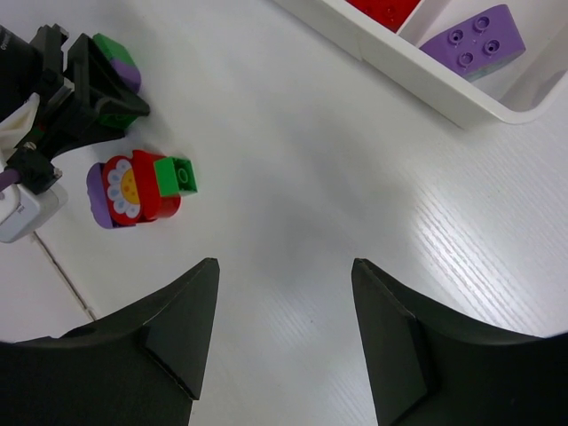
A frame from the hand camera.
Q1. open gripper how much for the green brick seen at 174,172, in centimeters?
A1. about 3.3 cm

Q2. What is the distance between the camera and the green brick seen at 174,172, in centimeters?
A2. about 29.9 cm

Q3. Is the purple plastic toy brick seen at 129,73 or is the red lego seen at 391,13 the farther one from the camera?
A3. the purple plastic toy brick

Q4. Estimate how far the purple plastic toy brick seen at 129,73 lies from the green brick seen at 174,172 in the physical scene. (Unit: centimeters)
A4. about 10.3 cm

